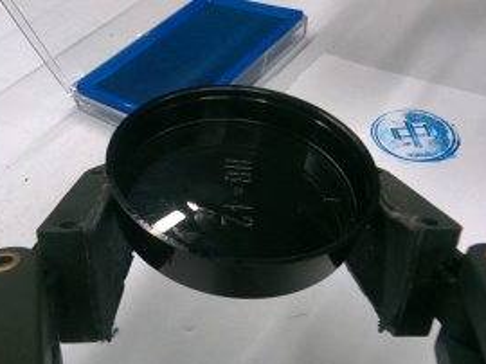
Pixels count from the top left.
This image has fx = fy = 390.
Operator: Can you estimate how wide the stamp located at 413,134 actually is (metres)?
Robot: 0.040 metres
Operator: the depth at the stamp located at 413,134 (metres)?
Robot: 0.198 metres
